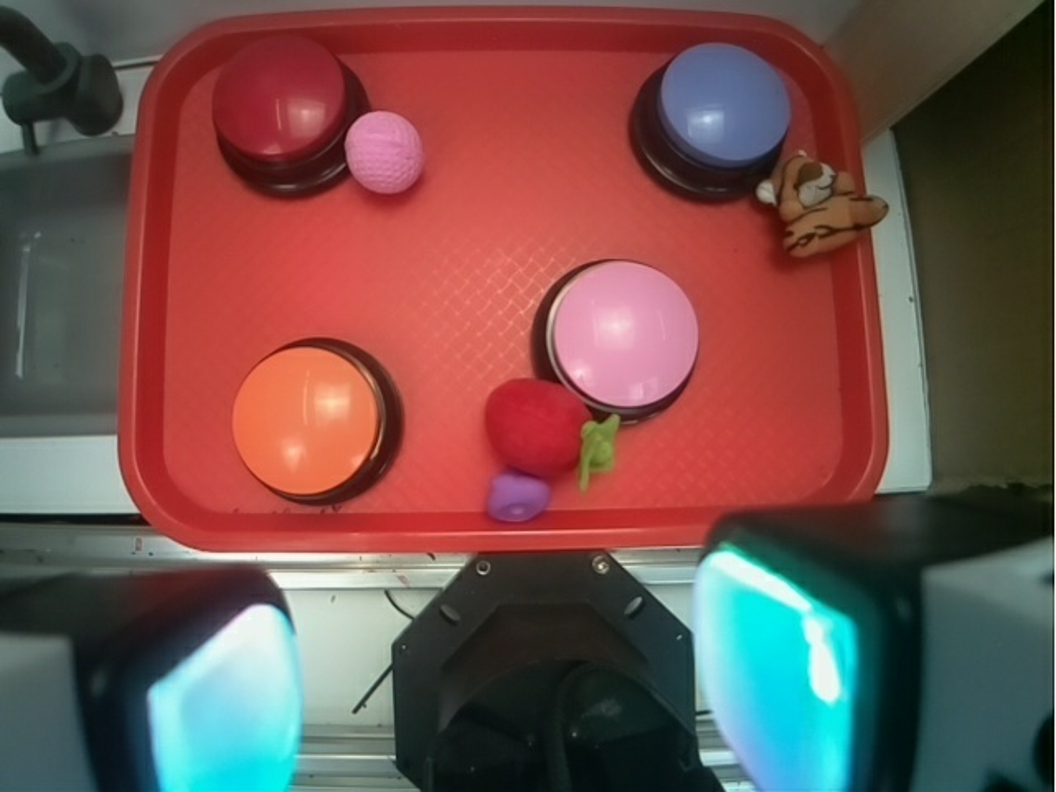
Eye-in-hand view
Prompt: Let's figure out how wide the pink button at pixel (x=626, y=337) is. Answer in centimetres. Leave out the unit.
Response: 7.6

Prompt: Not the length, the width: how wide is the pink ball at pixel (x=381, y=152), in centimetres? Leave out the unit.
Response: 3.8

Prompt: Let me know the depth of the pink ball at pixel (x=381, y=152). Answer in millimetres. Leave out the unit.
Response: 261

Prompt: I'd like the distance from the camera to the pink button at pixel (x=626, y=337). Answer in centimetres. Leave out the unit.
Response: 26.1

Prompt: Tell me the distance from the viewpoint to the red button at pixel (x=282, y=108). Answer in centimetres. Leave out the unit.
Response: 26.6

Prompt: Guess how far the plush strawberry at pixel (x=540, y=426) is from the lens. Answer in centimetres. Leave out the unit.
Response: 25.3

